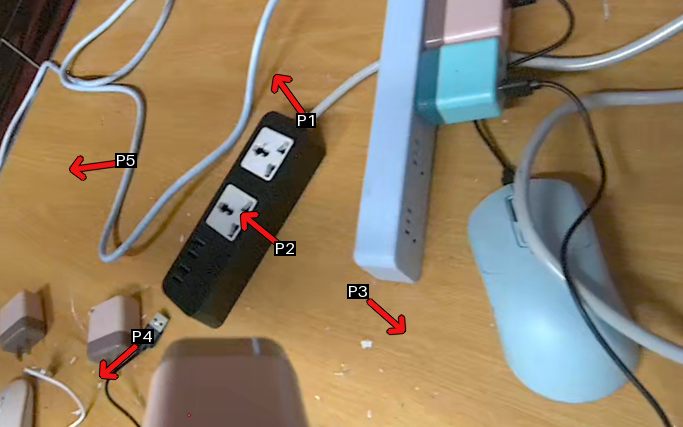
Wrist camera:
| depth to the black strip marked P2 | 40.3 cm |
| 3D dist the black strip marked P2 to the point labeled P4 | 18.7 cm |
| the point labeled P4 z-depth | 44.1 cm |
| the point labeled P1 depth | 48.6 cm |
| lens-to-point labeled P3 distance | 35.8 cm |
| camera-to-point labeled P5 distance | 57.2 cm |
